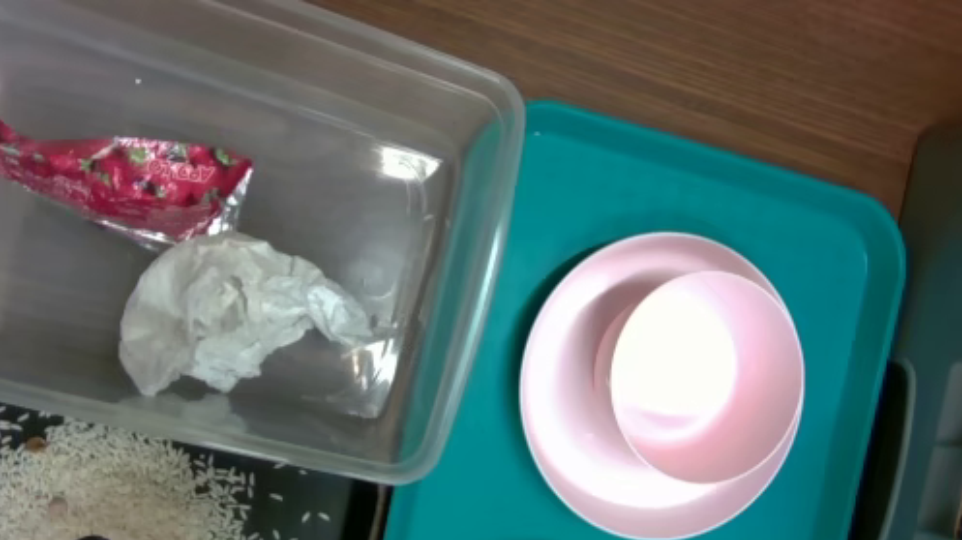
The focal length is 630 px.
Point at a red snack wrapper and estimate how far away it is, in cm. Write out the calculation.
Pixel: (153, 186)
Edge pixels: (97, 222), (107, 137)
Size in the image = √((107 − 97)² + (222 − 137)²) = 86 px
Actual size ≈ 4.3 cm
Distance = focal length × actual size / size in the image = 630 × 4.3 / 86 = 31.5 cm
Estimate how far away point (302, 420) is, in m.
0.354
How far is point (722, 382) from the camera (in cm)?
40.3
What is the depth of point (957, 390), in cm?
37.1
